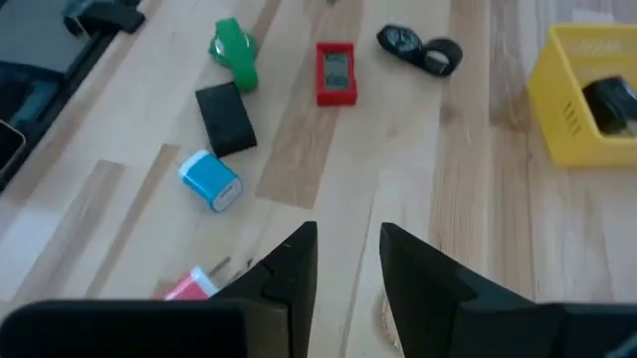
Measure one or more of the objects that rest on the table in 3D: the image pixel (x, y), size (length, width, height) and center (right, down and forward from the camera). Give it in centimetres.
1. blue pencil sharpener: [204, 173], [3.8, 2.7, 3.0], [-7.6, 0.4, 23.6] cm
2. green wristwatch: [231, 47], [6.5, 4.2, 3.7], [-7.1, -10.6, 28.4] cm
3. red digital timer: [335, 85], [6.2, 3.4, 1.7], [1.5, -9.2, 29.2] cm
4. black wristwatch: [438, 57], [7.7, 2.9, 2.8], [9.1, -11.8, 30.1] cm

